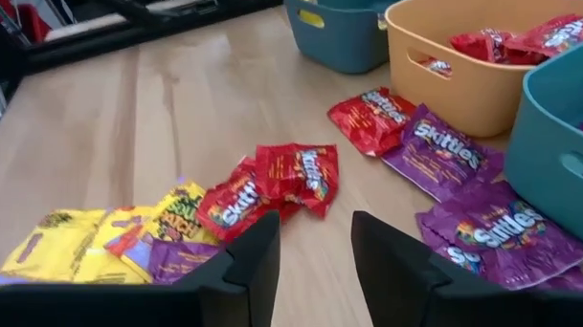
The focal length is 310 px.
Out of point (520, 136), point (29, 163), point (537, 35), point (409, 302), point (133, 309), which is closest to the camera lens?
point (133, 309)

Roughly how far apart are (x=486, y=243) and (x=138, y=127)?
347mm

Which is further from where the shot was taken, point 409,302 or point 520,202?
point 520,202

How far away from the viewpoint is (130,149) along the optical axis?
327mm

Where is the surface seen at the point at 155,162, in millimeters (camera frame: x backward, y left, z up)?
(-307, 134, 1)

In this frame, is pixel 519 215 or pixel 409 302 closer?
pixel 409 302

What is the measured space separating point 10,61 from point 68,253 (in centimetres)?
41.6

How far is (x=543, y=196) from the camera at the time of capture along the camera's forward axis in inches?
7.95

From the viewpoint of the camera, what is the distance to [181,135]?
0.332m

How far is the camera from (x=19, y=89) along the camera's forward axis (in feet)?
1.514

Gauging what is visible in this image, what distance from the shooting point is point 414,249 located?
76 millimetres

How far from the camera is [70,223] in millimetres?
251

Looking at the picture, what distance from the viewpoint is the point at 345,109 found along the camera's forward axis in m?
0.314

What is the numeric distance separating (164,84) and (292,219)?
0.917 feet

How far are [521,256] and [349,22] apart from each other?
0.819ft

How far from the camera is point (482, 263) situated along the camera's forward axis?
0.618 ft

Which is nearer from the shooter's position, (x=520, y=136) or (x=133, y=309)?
(x=133, y=309)

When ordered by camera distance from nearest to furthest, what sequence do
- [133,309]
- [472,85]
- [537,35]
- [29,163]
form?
[133,309] → [472,85] → [537,35] → [29,163]

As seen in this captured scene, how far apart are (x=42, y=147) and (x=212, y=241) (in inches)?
10.64

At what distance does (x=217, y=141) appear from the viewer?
0.317m

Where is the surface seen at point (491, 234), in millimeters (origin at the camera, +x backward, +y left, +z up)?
(-194, -125, -45)

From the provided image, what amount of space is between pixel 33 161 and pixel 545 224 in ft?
1.530

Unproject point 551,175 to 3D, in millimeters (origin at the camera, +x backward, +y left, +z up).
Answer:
(-188, -157, -7)
